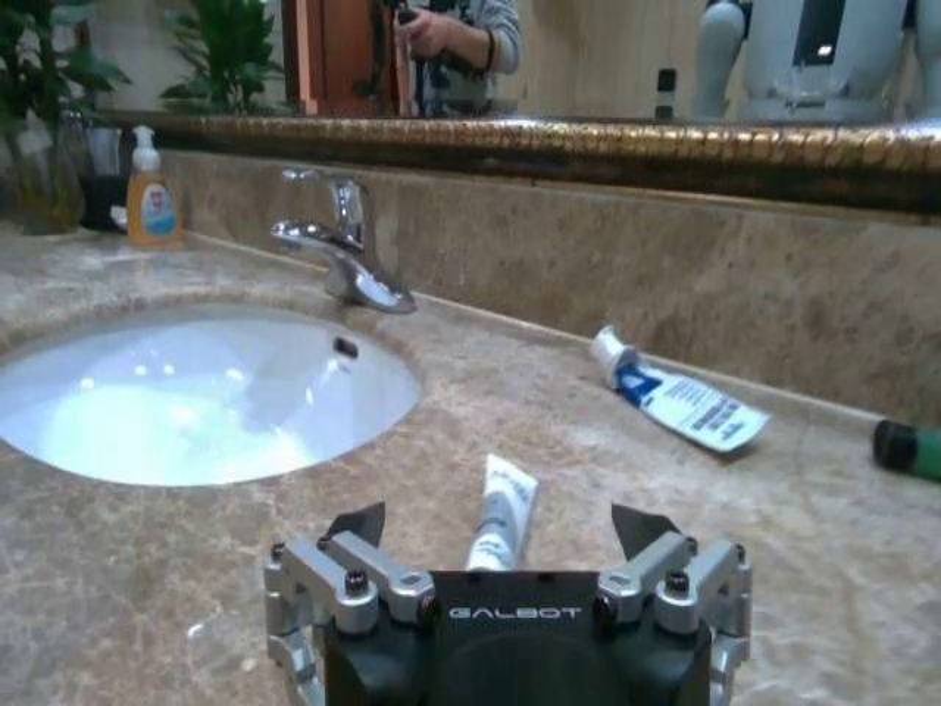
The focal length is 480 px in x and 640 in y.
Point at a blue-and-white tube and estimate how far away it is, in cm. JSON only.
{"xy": [677, 402], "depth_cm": 38.9}
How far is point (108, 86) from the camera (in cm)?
94.9
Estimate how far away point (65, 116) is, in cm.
94.8
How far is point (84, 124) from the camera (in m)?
0.963
